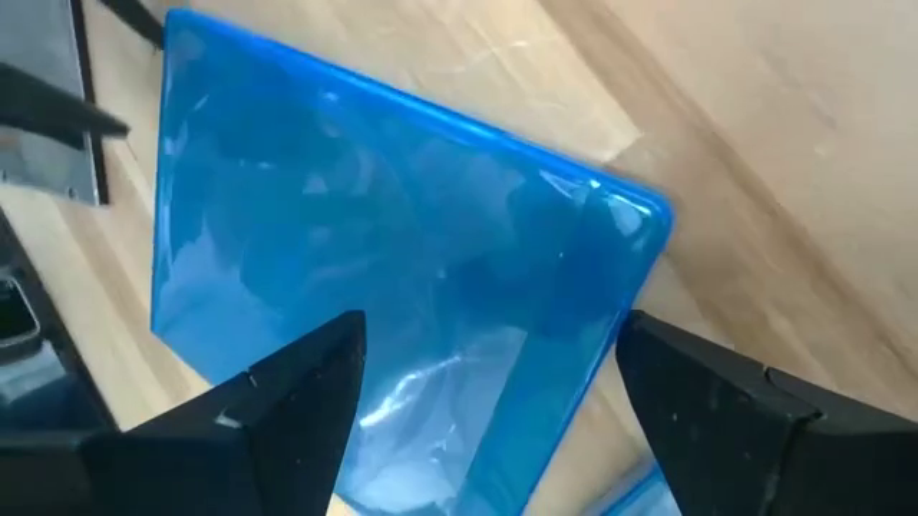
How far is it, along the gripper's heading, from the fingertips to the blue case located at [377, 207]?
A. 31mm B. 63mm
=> A. 31mm
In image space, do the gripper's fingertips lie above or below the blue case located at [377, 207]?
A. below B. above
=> A. below
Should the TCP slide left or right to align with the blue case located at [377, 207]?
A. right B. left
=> B. left
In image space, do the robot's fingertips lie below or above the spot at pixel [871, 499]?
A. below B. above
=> B. above
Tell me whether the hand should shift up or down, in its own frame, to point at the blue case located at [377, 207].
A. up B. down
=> A. up
